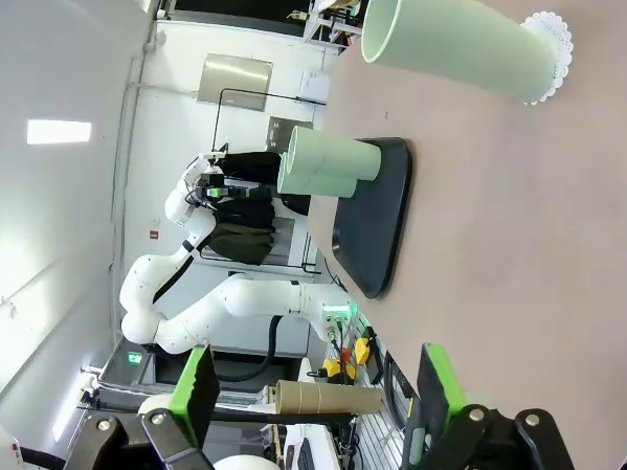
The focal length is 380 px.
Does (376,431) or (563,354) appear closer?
(563,354)

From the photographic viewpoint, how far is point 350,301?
1.13 metres

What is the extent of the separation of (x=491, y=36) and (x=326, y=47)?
450.2 centimetres

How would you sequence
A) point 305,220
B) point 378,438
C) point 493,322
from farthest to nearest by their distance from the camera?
point 305,220
point 378,438
point 493,322

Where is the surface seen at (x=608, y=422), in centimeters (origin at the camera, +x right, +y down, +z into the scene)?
(19.9, 12.3, 17.5)

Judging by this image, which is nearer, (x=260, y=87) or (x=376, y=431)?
(x=376, y=431)

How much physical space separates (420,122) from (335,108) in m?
0.59

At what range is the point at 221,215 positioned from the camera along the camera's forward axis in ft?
13.74

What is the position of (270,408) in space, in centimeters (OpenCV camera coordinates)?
(-13.5, 54.8, 111.0)

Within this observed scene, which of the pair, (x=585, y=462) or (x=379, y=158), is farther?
(x=379, y=158)

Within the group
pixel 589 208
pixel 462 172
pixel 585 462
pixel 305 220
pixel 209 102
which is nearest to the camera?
pixel 585 462

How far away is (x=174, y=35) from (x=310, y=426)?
14.184 feet

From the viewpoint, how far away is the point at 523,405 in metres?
0.26

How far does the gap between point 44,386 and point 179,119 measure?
3139 millimetres

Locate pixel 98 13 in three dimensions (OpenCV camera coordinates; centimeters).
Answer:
(-180.3, -190.8, 246.9)

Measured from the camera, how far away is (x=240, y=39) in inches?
157.93

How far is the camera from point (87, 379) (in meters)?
3.25

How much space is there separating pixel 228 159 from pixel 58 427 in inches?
128.84

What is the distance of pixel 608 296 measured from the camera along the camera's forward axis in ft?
0.67

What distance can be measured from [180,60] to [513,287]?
14.816 feet

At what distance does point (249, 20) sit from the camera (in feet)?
13.17

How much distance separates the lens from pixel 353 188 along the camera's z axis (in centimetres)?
79.7

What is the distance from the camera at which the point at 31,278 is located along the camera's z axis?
221.5 centimetres
